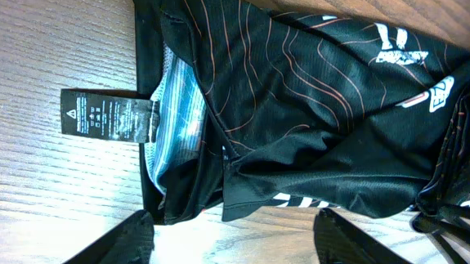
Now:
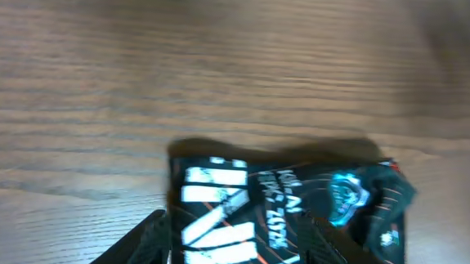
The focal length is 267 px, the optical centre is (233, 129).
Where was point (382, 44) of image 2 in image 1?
out of view
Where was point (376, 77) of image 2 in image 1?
out of view
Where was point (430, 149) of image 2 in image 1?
out of view
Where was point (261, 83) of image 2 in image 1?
out of view
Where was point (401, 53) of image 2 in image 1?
out of view
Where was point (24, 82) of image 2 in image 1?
out of view
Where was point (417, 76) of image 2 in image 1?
out of view
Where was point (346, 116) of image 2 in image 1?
out of view
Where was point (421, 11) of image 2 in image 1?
out of view
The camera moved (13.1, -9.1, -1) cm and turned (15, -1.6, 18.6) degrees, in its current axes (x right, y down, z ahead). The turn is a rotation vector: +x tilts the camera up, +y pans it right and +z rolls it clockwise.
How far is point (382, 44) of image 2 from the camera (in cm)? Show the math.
Same point in image 1: out of view, so can't triangulate
Depth by eye ≈ 27.9 cm
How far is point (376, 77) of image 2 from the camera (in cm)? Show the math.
Same point in image 1: out of view, so can't triangulate
Depth by eye ≈ 27.9 cm
